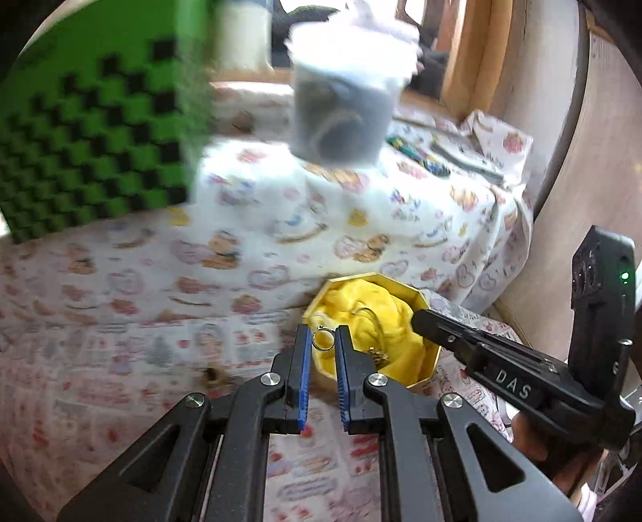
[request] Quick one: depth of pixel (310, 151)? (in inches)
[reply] 6.6 inches
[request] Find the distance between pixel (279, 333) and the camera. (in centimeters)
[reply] 22.9 centimeters
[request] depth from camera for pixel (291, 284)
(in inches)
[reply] 9.0 inches
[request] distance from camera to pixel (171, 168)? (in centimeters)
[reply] 10.1 centimeters
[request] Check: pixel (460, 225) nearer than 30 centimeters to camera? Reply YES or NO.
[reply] YES
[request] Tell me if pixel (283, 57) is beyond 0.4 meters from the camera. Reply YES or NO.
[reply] NO
